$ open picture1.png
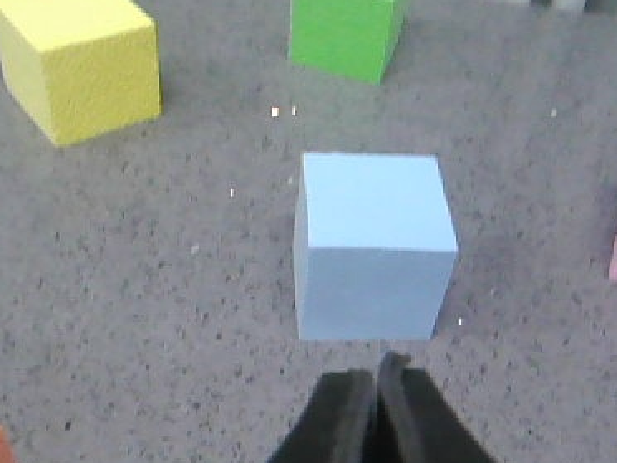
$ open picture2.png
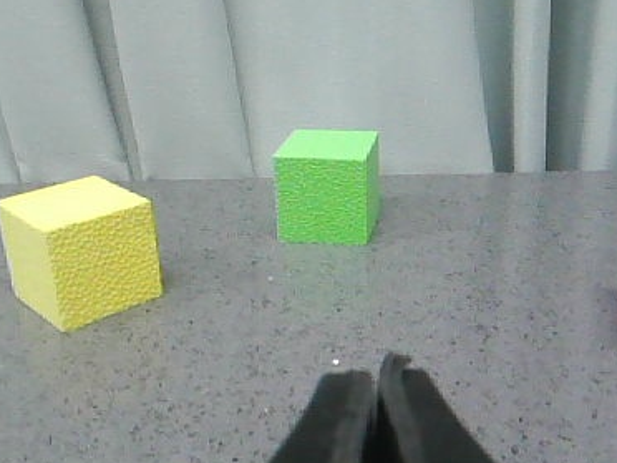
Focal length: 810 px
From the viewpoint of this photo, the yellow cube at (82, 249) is 43.9 cm away.
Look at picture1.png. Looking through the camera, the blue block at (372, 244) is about 31.6 cm away.
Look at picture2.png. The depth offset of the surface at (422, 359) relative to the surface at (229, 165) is -26.6 cm.
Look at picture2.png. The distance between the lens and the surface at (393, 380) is 11.4 cm.
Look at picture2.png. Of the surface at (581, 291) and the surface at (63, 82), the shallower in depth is the surface at (581, 291).
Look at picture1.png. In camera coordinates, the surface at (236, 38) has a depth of 52.4 cm.
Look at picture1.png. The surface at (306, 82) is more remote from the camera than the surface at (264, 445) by 17.8 cm.
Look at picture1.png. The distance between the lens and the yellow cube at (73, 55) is 40.3 cm.
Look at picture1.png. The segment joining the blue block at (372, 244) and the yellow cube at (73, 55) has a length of 18.5 cm.
